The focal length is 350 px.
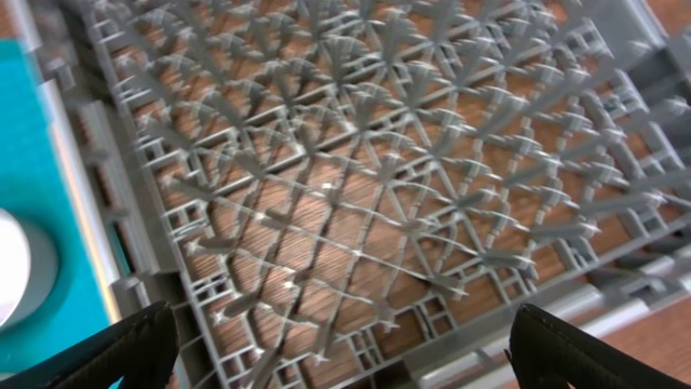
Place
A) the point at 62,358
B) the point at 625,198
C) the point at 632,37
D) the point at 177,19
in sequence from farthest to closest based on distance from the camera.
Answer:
1. the point at 177,19
2. the point at 632,37
3. the point at 625,198
4. the point at 62,358

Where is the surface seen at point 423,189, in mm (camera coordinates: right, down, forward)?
(74, -3, 322)

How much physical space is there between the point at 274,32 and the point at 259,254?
22.3 centimetres

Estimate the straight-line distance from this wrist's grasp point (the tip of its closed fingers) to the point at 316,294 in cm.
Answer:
24.2

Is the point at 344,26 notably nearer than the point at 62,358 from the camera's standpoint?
No

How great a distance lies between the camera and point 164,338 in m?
0.089

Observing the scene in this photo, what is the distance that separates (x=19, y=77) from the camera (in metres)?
0.367

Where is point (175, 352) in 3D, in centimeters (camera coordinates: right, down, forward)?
(-4.6, 4.4, 9.6)

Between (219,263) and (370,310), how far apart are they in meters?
0.148

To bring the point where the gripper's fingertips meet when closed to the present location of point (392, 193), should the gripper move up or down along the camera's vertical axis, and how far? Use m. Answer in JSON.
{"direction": "up", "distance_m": 0.034}

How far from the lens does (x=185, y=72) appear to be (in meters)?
0.349

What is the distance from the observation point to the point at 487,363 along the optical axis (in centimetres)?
24.9

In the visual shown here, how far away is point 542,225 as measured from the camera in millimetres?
309

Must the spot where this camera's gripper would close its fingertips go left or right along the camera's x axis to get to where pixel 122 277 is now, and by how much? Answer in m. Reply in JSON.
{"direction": "left", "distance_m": 0.153}

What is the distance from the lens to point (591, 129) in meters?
0.341

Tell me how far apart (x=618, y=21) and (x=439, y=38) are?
15.9cm

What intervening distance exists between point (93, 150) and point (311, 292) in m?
0.217

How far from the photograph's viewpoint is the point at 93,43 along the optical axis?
0.351 metres

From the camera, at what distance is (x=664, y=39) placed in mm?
292

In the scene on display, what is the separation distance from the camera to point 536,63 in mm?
353

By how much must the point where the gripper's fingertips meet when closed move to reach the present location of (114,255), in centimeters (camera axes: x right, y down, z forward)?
(-15.9, 0.9, 14.8)

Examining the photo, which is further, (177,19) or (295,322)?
(177,19)

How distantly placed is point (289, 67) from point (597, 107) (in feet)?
0.997

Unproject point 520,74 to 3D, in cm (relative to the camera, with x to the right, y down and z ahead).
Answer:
(17.7, -11.8, 34.5)

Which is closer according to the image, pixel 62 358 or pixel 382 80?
pixel 62 358

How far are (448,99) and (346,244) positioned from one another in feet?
0.574

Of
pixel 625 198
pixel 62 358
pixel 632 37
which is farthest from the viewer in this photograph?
pixel 632 37
